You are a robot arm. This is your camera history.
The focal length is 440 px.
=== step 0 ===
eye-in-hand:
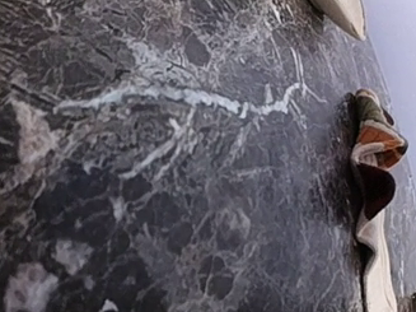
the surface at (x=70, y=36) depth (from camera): 0.111 meters.
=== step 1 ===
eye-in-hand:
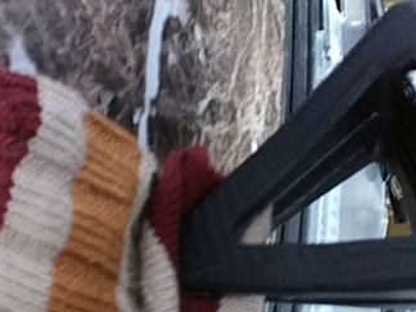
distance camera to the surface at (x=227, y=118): 0.150 meters.
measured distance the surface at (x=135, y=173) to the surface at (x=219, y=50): 0.078 meters.
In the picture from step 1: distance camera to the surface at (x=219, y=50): 0.148 meters.
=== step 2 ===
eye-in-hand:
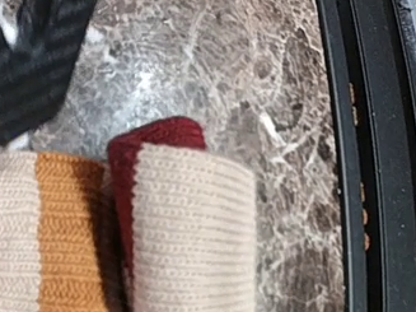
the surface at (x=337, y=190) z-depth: 0.137 meters.
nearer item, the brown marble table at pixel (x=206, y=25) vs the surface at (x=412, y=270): The brown marble table at pixel (x=206, y=25).
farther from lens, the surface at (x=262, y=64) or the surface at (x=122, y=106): The surface at (x=262, y=64).
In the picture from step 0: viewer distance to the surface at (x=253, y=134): 0.186 meters.
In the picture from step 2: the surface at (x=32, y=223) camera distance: 0.081 meters.
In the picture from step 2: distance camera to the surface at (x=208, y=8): 0.128 meters.
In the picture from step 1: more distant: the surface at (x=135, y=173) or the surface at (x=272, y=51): The surface at (x=272, y=51).
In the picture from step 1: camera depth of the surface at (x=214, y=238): 0.090 meters.
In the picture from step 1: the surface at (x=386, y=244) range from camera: 0.075 meters.
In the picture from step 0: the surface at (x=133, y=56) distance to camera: 0.130 meters.
